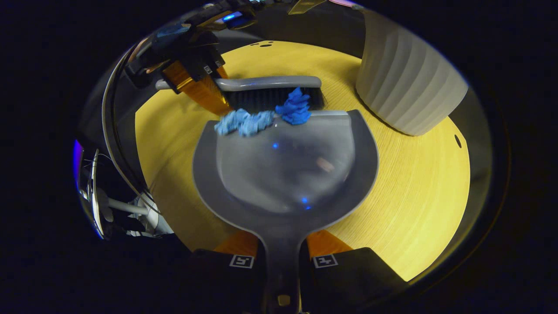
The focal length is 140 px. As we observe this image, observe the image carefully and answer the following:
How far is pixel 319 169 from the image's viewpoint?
0.163m

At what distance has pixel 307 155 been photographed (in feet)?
0.559

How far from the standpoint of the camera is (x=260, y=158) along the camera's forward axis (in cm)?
17.5

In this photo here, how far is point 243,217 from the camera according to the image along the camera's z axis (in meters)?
0.126

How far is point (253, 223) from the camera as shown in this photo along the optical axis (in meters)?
0.119

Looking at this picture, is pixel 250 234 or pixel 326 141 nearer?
pixel 250 234

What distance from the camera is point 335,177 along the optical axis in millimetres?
156

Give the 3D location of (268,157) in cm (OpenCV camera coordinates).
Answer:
(-1.5, -0.5, 17.5)

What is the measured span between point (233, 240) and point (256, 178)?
0.291 feet

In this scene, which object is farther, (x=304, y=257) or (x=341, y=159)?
(x=341, y=159)

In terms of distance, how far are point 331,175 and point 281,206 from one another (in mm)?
72

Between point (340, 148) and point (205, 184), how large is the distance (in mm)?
171

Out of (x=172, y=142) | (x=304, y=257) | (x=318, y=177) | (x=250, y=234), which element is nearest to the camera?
(x=304, y=257)

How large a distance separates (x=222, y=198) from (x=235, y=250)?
76 millimetres

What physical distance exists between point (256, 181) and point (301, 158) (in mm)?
63

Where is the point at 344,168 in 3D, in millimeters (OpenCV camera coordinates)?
(80, 11, 158)

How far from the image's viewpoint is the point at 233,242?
9.1 centimetres

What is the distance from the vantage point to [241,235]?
10.6cm

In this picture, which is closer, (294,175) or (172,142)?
(294,175)

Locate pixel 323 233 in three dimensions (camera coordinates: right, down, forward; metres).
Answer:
(0.039, 0.074, 0.105)

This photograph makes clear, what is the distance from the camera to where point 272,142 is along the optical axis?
0.180 metres

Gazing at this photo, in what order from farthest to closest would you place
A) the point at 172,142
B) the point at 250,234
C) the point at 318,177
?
the point at 172,142, the point at 318,177, the point at 250,234

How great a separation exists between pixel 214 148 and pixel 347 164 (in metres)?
0.179
